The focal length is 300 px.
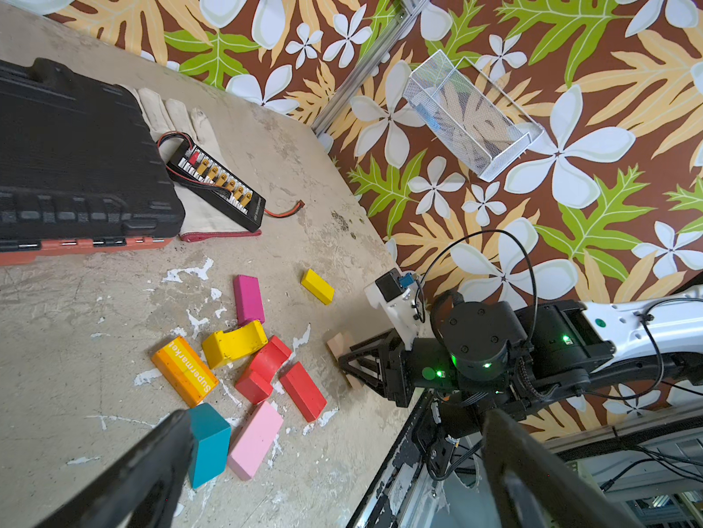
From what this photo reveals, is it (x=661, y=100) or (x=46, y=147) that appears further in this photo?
(x=661, y=100)

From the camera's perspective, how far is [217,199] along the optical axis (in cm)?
39.8

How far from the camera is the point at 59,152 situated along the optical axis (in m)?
0.237

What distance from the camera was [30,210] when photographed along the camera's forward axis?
0.202 m

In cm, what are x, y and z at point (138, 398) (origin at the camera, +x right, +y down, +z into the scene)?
(-18.1, 10.6, 24.0)

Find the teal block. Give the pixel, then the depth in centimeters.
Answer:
(210, 438), 24.0 centimeters

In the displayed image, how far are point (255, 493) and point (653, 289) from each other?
772 millimetres

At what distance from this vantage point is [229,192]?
40.9cm

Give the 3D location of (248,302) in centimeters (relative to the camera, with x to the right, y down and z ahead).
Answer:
(-12.9, 4.5, 35.8)

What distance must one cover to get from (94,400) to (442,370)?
1.095 feet

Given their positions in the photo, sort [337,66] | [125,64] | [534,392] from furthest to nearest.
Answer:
[337,66] > [125,64] > [534,392]

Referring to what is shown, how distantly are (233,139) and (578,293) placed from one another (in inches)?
30.85

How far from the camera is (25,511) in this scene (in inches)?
6.73

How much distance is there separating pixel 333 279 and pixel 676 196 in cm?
65.3

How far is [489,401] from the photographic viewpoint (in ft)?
1.516

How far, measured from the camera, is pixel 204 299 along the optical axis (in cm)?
33.4

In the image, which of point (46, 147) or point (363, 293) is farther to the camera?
point (363, 293)

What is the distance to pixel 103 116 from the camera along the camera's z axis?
287 mm
